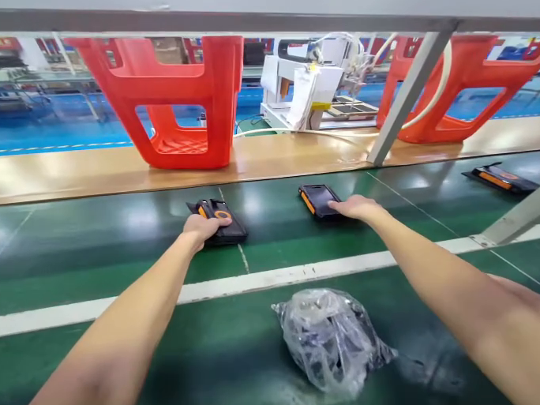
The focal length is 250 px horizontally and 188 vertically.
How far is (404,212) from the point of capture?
0.76 meters

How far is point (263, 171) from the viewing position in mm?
1124

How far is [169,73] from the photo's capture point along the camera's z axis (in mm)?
859

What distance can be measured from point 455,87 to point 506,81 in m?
0.15

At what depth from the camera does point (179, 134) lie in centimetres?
106.2

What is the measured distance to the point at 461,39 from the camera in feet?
2.53

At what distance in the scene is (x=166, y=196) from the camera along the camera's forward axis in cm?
85.6

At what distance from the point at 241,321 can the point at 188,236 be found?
0.20 meters

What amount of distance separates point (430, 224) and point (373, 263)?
11.29 inches

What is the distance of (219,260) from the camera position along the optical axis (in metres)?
0.53

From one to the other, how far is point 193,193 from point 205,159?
16.7cm

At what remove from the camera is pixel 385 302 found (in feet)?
1.63

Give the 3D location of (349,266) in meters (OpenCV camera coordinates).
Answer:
(0.158, 0.171, 0.537)

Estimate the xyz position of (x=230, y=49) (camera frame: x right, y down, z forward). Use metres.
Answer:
(-0.092, -0.473, 0.538)

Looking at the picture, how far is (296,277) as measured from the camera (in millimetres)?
501

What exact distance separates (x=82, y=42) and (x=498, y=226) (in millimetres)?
1084

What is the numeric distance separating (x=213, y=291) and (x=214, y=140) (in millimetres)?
541

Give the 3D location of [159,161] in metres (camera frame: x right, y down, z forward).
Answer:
(-0.371, -0.180, 0.781)
